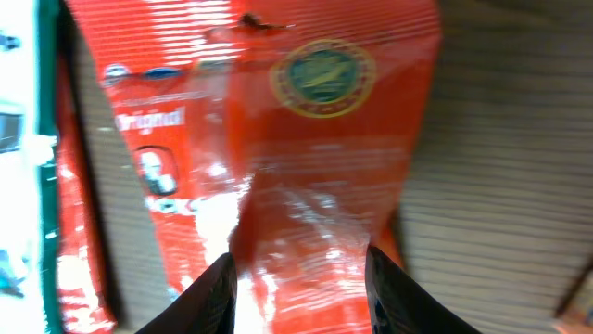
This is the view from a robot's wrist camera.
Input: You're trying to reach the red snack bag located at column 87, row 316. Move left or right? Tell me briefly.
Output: Left, that's it.
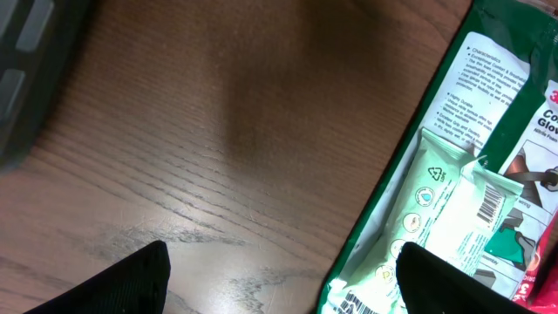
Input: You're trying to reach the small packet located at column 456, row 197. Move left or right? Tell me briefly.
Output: Right, that's it.
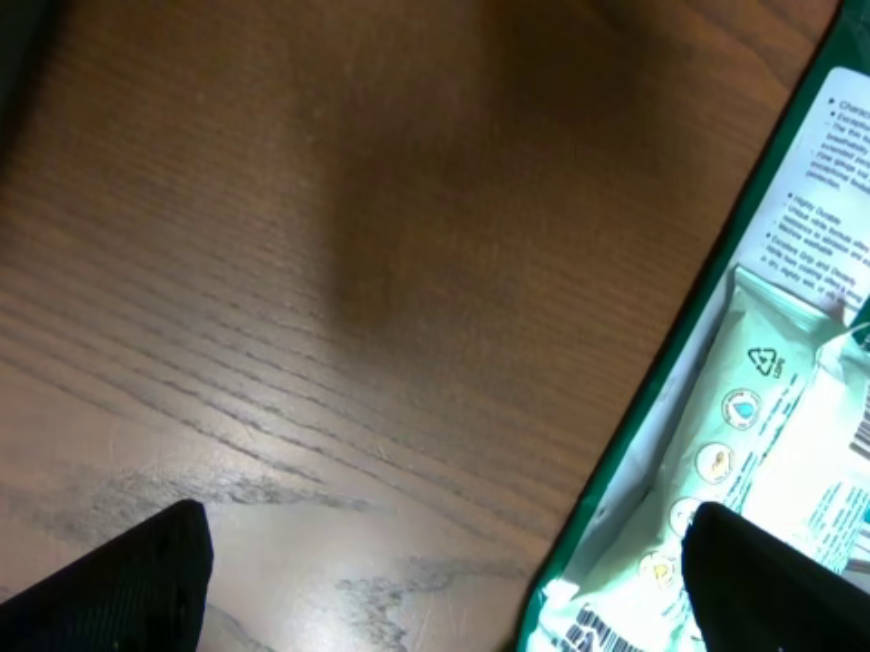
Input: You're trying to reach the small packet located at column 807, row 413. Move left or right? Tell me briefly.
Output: Right, that's it.
